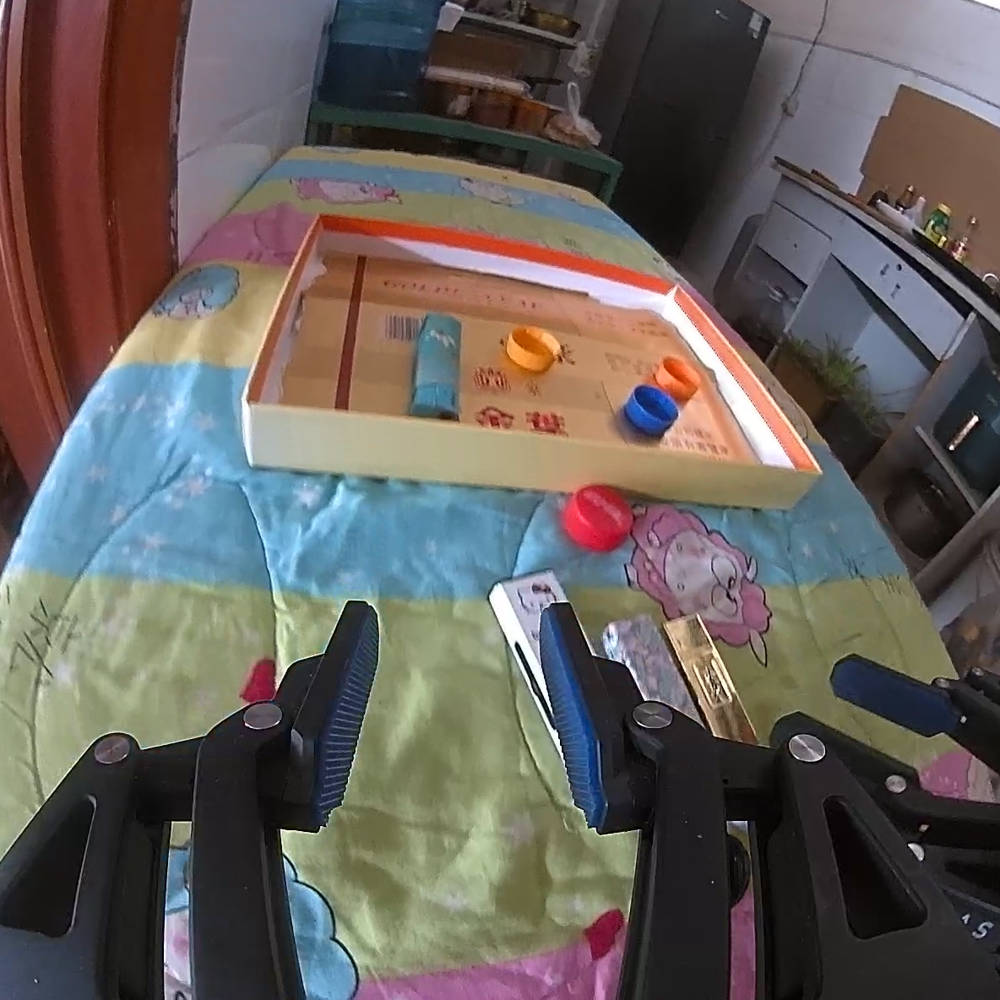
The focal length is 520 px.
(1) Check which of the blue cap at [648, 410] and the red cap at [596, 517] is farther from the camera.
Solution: blue cap
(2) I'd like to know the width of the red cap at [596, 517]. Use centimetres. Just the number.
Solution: 3.0
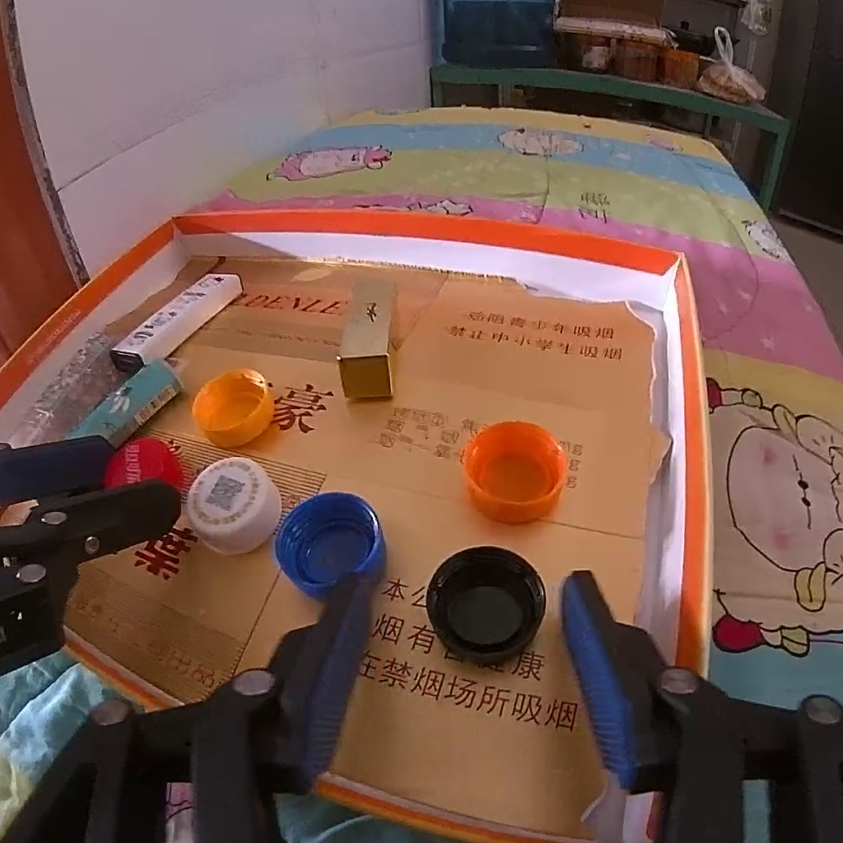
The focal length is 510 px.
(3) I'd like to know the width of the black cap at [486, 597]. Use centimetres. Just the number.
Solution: 3.1
